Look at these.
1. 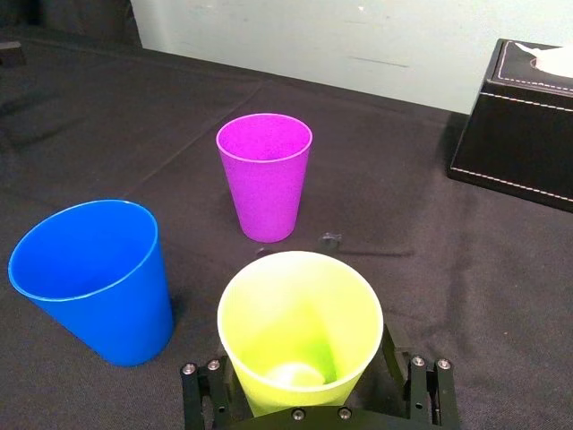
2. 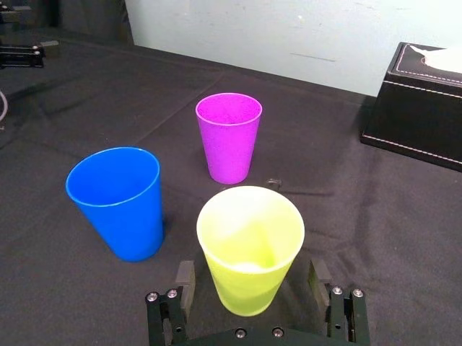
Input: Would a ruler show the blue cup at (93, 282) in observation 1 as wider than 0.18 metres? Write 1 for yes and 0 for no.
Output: 0
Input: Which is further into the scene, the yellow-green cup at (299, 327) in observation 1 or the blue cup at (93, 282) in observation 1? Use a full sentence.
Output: Measured from the camera, the farther of the yellow-green cup at (299, 327) in observation 1 and the blue cup at (93, 282) in observation 1 is the blue cup.
